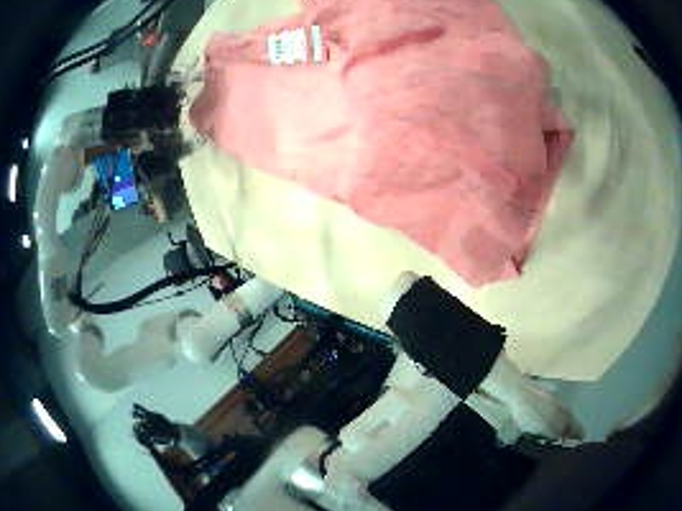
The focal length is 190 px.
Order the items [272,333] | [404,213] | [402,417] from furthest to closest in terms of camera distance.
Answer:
[272,333] > [402,417] > [404,213]

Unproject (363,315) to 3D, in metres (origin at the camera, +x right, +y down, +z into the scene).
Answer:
(0.040, 0.108, 0.335)

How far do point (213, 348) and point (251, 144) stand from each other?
1.473 ft

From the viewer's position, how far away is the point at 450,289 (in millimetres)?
214

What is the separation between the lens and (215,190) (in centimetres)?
44.8

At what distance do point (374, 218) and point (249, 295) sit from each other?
0.43 metres

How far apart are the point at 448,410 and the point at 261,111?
51.2 cm

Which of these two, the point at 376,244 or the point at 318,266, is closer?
the point at 376,244

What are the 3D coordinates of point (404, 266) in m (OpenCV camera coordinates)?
(0.081, 0.015, 0.238)

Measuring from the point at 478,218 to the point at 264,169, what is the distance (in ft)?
0.93

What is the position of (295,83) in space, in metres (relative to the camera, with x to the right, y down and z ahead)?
(-0.056, -0.198, 0.169)

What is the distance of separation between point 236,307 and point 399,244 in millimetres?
439

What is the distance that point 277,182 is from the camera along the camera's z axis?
0.972 ft

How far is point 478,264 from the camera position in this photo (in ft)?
0.41

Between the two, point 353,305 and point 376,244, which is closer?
point 376,244

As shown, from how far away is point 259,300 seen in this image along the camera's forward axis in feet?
1.64

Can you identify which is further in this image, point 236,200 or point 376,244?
point 236,200

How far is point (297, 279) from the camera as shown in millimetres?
403

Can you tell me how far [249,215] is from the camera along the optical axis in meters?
0.40

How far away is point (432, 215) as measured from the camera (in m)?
0.14

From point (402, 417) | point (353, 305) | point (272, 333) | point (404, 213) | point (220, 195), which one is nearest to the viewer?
point (404, 213)

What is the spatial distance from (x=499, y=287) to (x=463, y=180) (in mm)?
153

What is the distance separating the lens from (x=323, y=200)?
0.26m
